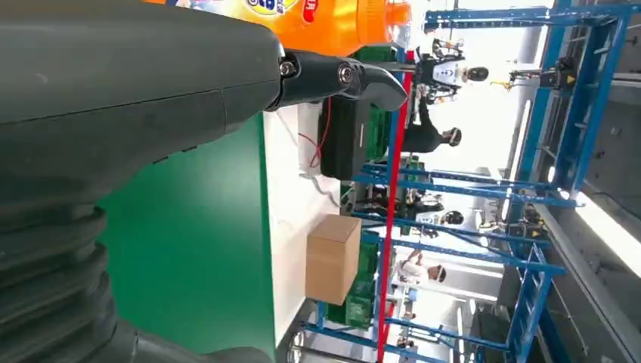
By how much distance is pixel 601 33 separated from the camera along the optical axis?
1973 mm

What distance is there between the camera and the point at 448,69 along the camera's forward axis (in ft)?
11.411

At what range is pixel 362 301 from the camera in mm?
2809

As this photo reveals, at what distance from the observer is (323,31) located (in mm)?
294

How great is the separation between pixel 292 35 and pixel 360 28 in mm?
62

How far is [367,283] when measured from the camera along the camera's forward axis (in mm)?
2825

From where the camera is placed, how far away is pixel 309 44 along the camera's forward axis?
0.301m

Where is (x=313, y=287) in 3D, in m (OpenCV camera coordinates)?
(-0.037, 0.322, 1.000)

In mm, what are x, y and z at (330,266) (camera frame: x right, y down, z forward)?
(16, 247, 964)

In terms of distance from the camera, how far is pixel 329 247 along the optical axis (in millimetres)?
954

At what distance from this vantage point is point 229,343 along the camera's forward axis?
607 mm

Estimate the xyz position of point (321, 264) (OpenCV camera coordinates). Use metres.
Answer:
(-0.011, 0.242, 0.971)

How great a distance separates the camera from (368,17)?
29.0 centimetres
